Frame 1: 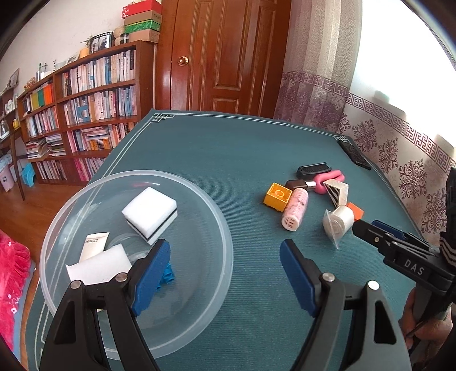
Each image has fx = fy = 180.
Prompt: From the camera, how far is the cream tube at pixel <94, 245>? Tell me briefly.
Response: Roughly 5.8 inches.

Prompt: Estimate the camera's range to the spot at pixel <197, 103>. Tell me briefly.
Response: 42.9 inches.

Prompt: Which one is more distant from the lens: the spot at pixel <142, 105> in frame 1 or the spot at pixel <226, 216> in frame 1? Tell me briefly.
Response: The spot at pixel <142, 105> in frame 1 is further.

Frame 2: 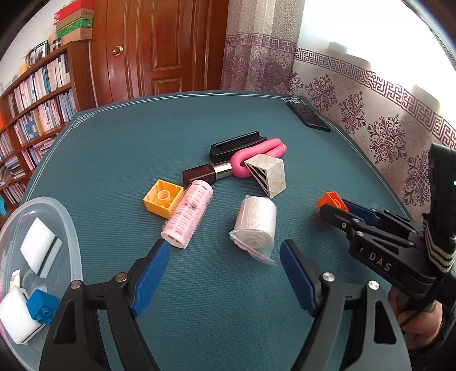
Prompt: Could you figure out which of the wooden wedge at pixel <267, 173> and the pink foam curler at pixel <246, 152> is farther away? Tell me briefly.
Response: I'd go with the pink foam curler.

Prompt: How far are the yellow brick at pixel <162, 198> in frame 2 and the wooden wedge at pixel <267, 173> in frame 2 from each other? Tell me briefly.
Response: I get 4.6 inches.

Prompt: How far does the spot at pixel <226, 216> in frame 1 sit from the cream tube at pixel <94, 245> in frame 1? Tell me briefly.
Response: Roughly 6.7 inches.

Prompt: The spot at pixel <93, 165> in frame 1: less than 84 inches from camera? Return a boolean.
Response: true

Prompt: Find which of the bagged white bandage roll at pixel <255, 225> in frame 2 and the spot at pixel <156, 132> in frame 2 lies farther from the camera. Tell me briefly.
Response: The spot at pixel <156, 132> in frame 2, by depth.

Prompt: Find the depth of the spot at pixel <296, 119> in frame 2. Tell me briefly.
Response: 14.9 inches.

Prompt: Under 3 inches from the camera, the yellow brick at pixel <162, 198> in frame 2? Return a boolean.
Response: false

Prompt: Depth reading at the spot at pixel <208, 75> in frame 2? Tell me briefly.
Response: Approximately 36.8 inches.

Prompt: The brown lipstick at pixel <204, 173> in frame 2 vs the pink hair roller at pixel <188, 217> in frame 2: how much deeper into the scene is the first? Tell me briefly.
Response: 1.8 inches.

